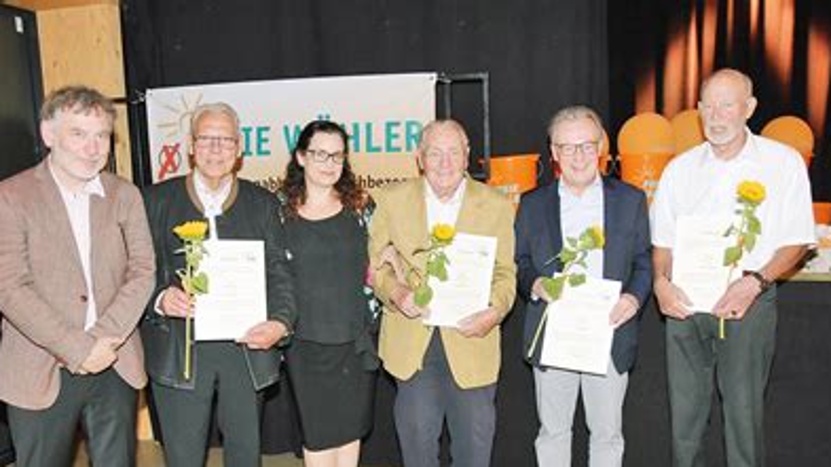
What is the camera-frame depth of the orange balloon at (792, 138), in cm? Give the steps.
Opposite edges: (762, 127), (813, 158)
Real size parallel to the image plane ≈ 30.2 cm
Size in pixels = √((813 - 762)² + (158 - 127)²) = 60 px
Focal length ≈ 790 px
Depth = focal length × real size / size in pixels = 790 × 30.2 / 60 = 397.6 cm
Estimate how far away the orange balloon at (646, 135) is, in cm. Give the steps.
Opposite edges: (617, 139), (675, 139)
Real size parallel to the image plane ≈ 27.5 cm
Size in pixels = 675 - 617 = 58 px
Depth = focal length × real size / size in pixels = 790 × 27.5 / 58 = 374.6 cm
